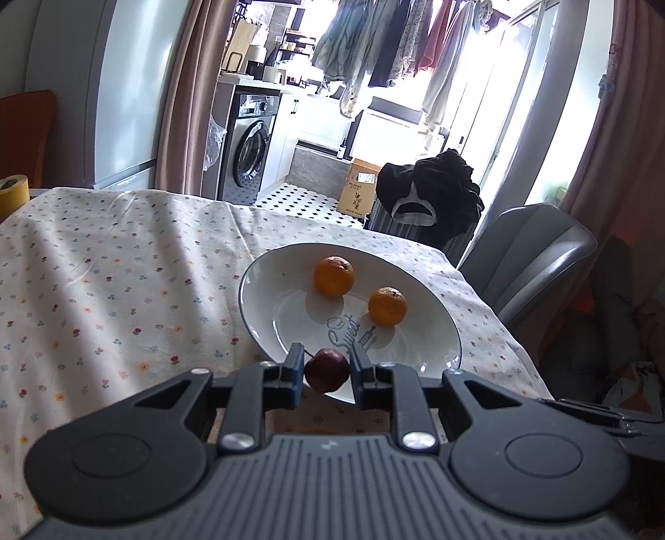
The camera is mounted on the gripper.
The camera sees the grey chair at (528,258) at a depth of 33.7 inches.
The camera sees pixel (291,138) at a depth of 95.1 inches.
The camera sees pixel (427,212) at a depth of 44.9 inches.
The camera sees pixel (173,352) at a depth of 8.5 inches.
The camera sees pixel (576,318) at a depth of 40.0 inches.
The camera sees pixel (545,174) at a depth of 38.2 inches.
